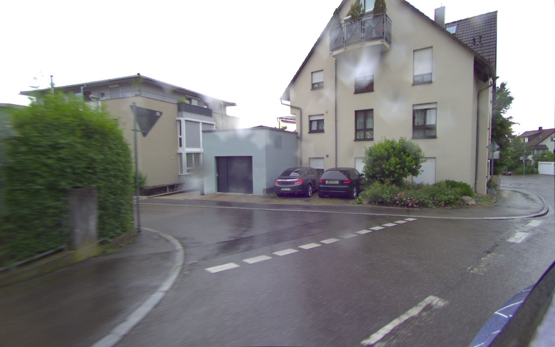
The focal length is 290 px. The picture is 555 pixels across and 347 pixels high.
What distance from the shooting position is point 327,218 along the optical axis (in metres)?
9.38

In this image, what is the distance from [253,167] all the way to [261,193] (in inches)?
56.6

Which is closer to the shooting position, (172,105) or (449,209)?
(449,209)

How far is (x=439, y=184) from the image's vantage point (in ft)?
39.9

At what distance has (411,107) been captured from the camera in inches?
608

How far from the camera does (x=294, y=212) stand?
35.0 ft

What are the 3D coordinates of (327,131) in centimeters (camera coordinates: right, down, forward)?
(351, -240, 1859)

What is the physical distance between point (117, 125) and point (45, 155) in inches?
78.9

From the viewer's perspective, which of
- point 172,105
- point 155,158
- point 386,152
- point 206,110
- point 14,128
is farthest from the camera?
point 206,110

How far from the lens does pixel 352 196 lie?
1344 cm

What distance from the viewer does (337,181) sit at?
13278 millimetres

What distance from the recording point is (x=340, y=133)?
1805 cm

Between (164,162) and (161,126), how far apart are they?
109 inches

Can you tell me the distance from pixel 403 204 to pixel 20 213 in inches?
450

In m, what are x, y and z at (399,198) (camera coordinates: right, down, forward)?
(5.03, 1.09, 11.51)

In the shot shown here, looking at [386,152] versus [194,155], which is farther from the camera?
[194,155]

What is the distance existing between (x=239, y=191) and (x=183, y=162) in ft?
32.1

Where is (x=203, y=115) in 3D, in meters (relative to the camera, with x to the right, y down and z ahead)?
(-6.57, -4.95, 26.85)

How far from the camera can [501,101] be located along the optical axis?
28121 mm

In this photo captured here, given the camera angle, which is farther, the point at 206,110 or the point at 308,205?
the point at 206,110

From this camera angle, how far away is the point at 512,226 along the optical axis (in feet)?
25.6

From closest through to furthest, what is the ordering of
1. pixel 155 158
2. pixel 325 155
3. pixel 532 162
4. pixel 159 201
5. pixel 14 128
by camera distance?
pixel 14 128, pixel 159 201, pixel 325 155, pixel 155 158, pixel 532 162

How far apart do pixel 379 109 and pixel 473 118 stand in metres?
4.52
